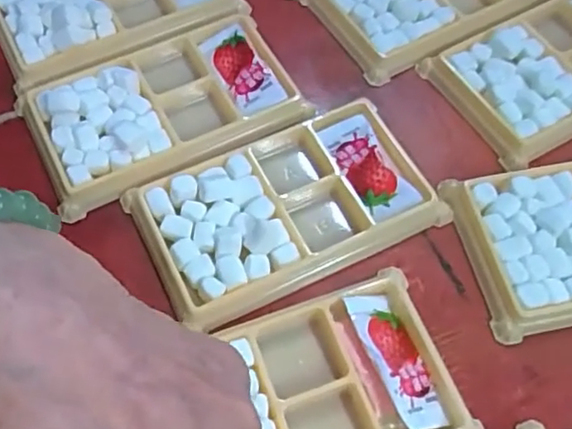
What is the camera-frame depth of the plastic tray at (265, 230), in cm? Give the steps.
Edge pixels: (157, 272), (409, 155)
Actual span parallel to the image plane ≈ 13.1 cm
Span in the image = √((409 - 157)² + (272 - 155)²) = 278 px
Focal length ≈ 620 px
Depth = focal length × actual span / span in the image = 620 × 13.1 / 278 = 29.2 cm
